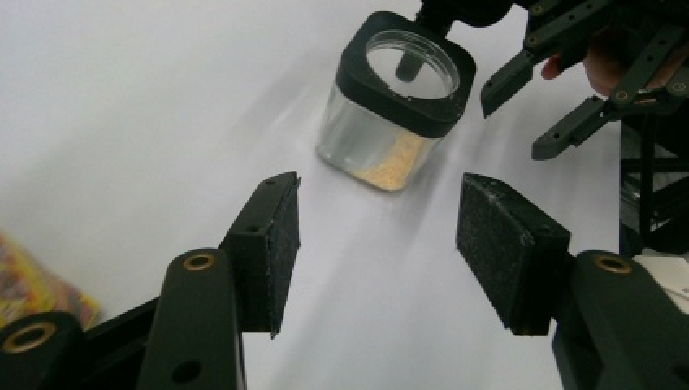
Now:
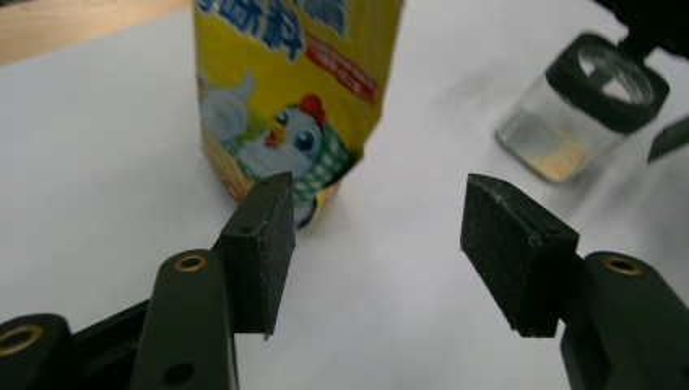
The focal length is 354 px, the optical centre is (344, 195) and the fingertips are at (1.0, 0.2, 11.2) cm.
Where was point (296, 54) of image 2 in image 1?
out of view
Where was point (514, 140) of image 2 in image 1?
[338, 155]
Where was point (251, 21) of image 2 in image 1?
out of view
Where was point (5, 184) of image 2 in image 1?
out of view
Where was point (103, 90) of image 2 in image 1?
out of view
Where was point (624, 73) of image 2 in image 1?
[430, 54]
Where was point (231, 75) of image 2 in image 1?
out of view
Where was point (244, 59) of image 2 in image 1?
out of view
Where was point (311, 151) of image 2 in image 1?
out of view
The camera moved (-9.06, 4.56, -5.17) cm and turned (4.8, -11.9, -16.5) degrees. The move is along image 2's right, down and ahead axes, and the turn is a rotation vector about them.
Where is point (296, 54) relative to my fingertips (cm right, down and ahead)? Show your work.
In image 1: out of view, so can't triangulate
Depth by eye ≈ 14.0 cm
Right of the camera = (x − centre x) × depth / focal length = (296 − 344) × 14.0 / 354 = -1.9 cm
Down from the camera = (y − centre y) × depth / focal length = (54 − 195) × 14.0 / 354 = -5.6 cm
Offset = (right, down, depth) − fingertips = (-1.9, -5.6, 14.0) − (1.0, 0.2, 11.2) = (-2.9, -5.8, 2.8) cm
Between the fingers? no
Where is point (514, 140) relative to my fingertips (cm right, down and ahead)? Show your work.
In image 1: (338, 155)
Lens distortion: small
With the camera's turn undone = (338, 155) rotated by (-4.8, 11.9, 16.5) degrees = (419, 195)
Parallax in x = 419 − 514 = -95 px
Pixels from centre = 419 − 344 = 75 px
Depth = (focal length × move right − pixels from centre × move ahead) / parallax = (354 × (-9.06) − 75 × (-5.17)) / (-95) = (-3207.24 − (-387.75)) / (-95) = -2819.49 / (-95) = 29.7 cm
Right of the camera = (x − centre x) × depth / focal length = (514 − 344) × 29.7 / 354 = 14.3 cm
Down from the camera = (y − centre y) × depth / focal length = (140 − 195) × 29.7 / 354 = -4.6 cm
Offset = (right, down, depth) − fingertips = (14.3, -4.6, 29.7) − (1.0, 0.2, 11.2) = (13.3, -4.8, 18.5) cm
Between the fingers? no
